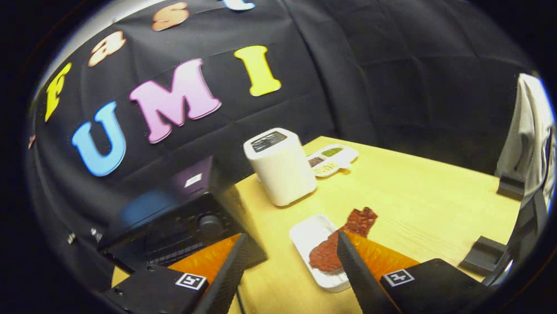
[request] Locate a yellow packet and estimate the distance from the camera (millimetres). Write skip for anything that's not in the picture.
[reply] skip
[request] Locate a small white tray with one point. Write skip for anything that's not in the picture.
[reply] column 309, row 235
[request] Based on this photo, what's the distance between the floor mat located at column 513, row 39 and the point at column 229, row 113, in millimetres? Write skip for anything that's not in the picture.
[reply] skip
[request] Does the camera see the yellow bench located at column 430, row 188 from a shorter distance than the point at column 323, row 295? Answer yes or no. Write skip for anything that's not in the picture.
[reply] no
